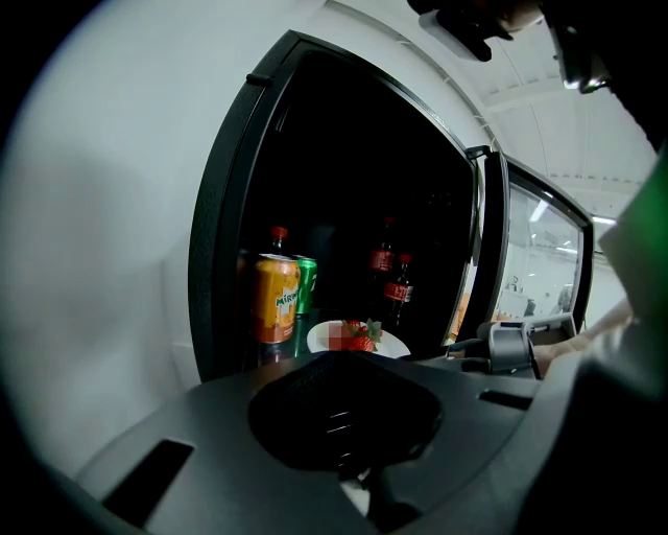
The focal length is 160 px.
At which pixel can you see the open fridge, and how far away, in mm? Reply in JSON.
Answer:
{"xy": [214, 231], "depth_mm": 90}

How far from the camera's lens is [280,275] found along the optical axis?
17.8 centimetres

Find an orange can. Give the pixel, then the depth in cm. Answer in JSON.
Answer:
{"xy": [277, 302], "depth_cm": 18.0}

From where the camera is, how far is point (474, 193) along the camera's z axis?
221 millimetres

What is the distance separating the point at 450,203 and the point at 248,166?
0.318 meters

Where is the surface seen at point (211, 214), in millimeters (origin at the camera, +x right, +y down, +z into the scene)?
(-84, -36, 87)

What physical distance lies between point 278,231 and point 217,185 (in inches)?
6.49

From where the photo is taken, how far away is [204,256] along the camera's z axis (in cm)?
9.0

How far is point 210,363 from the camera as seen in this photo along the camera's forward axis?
0.331 ft

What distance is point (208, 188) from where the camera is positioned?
82 millimetres

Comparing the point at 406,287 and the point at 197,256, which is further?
the point at 406,287

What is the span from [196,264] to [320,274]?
345 millimetres

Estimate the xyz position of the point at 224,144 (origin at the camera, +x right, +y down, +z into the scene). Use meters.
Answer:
(-0.078, -0.087, 0.080)

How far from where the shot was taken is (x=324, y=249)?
421 mm

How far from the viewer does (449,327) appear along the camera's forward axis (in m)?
0.258

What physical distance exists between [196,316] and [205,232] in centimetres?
6.2

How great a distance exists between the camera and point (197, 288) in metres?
0.091

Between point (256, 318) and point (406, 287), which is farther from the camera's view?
point (406, 287)

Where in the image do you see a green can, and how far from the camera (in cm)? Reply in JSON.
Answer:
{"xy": [305, 285], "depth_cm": 29.8}

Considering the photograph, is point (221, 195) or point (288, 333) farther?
point (288, 333)
